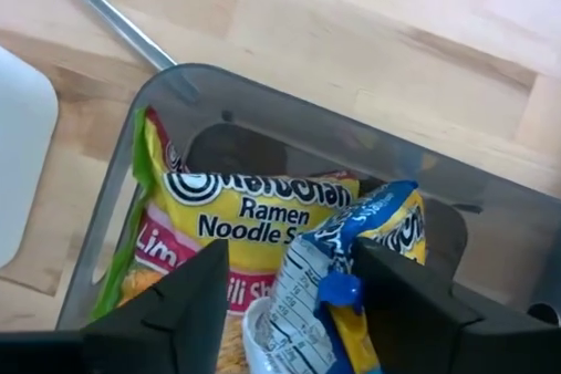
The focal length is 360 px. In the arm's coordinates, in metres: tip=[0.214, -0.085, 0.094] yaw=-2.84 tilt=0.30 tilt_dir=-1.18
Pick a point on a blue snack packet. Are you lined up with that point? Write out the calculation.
Blue snack packet: at (347, 289)
Going straight down, the gripper lands at: (296, 251)
Offset right in the image ≈ 0.014 m
Offset up in the image ≈ -0.006 m
Image right, in the arm's axes = (cos(yaw), sin(yaw)) = (cos(-2.84), sin(-2.84)) = (-0.955, -0.297)
Image up, in the arm's axes = (-sin(yaw), cos(yaw)) = (0.297, -0.955)
Move = offset right × image right + offset up × image up = 0.014 × (-0.955, -0.297) + (-0.006) × (0.297, -0.955) = (-0.015, 0.002) m
Goal = tip + move = (0.214, -0.085) + (-0.015, 0.002) = (0.199, -0.083) m
Length of the move = √((-0.015)² + 0.002²) = 0.015 m
Lined up (within 0.02 m)? 0.015 < 0.02, so yes
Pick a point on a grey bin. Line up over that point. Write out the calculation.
Grey bin: at (487, 221)
Going straight down, the gripper lands at: (296, 251)
Offset right in the image ≈ 0.120 m
Offset up in the image ≈ -0.002 m
Image right, in the arm's axes = (cos(yaw), sin(yaw)) = (cos(-2.84), sin(-2.84)) = (-0.955, -0.297)
Image up, in the arm's axes = (-sin(yaw), cos(yaw)) = (0.297, -0.955)
Move = offset right × image right + offset up × image up = 0.120 × (-0.955, -0.297) + (-0.002) × (0.297, -0.955) = (-0.115, -0.034) m
Goal = tip + move = (0.214, -0.085) + (-0.115, -0.034) = (0.099, -0.119) m
Length of the move = √((-0.115)² + (-0.034)²) = 0.120 m
Lined up to begin with (within 0.02 m)? 0.120 ≥ 0.02, so no
